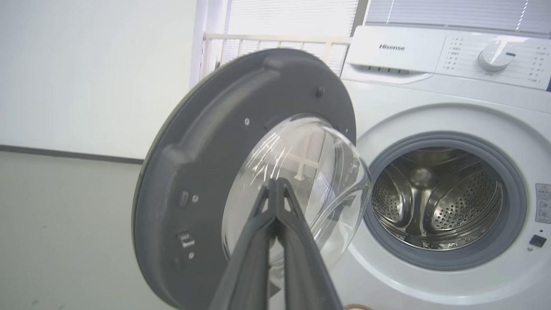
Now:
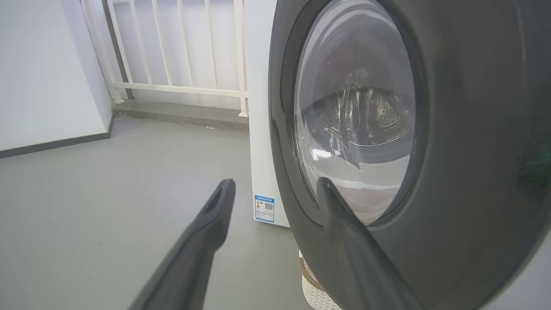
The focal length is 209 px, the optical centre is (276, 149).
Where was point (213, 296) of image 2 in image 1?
out of view
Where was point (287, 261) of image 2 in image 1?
out of view
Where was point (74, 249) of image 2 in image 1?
[127, 255]
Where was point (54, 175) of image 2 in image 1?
[130, 184]
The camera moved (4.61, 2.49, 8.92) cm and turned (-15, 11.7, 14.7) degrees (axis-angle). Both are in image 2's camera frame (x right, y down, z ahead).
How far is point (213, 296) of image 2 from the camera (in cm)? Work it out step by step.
Same point in image 1: out of view, so can't triangulate
Depth ≈ 51.9 cm
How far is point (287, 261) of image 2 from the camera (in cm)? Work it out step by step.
Same point in image 1: out of view, so can't triangulate
Depth ≈ 60.9 cm
